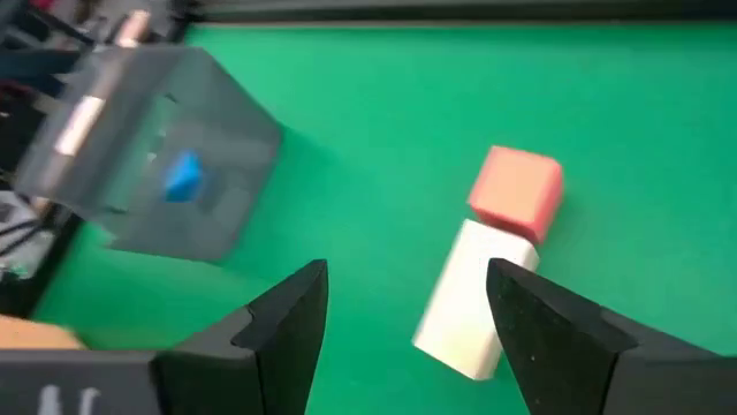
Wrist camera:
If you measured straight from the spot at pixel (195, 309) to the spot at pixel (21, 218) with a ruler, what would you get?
~281 mm
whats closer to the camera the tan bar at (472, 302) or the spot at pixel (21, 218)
the tan bar at (472, 302)
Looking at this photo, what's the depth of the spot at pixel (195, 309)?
~269 mm
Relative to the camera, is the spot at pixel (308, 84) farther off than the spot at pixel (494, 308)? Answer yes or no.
yes
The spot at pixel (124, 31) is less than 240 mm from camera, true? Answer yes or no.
no
